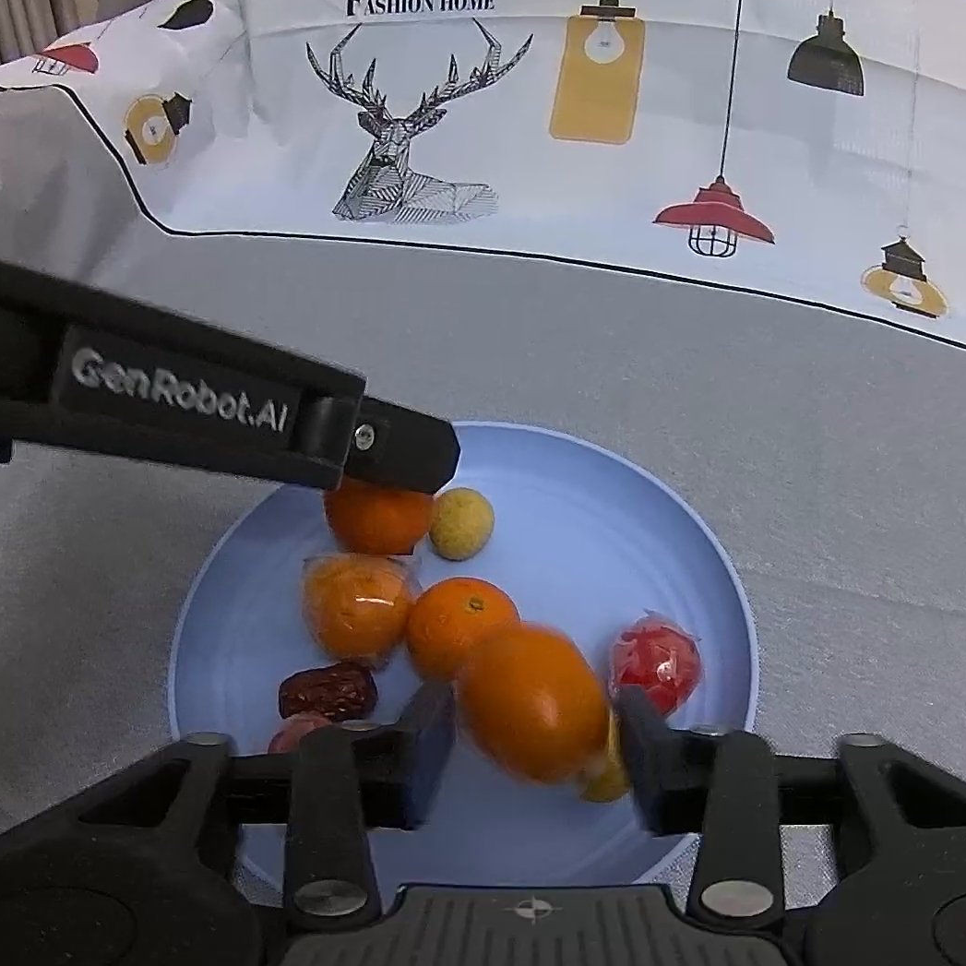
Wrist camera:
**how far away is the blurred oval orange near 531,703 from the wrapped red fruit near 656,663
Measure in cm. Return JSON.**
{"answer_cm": 9.1}

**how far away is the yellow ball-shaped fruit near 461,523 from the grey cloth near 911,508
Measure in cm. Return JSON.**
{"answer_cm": 20.6}

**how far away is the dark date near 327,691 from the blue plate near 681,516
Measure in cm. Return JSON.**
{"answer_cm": 14.2}

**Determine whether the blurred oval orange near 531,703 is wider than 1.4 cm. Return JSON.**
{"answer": true}

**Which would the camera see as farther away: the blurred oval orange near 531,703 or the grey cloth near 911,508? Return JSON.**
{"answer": "grey cloth"}

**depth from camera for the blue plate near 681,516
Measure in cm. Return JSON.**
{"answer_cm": 25.7}

